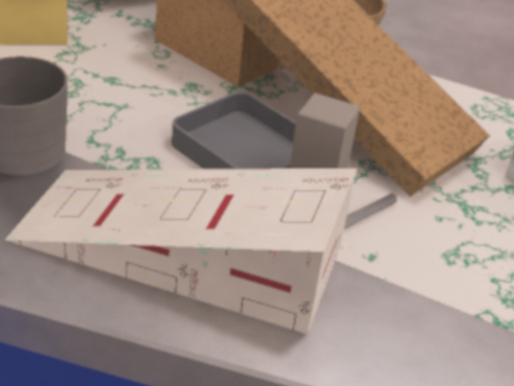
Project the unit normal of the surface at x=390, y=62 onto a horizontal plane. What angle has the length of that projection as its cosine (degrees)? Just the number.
69
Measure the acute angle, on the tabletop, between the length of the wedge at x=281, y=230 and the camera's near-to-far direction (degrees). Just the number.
77
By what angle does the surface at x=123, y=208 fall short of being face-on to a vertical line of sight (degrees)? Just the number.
18
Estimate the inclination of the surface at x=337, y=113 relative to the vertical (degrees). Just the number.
90
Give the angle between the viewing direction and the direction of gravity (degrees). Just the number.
53
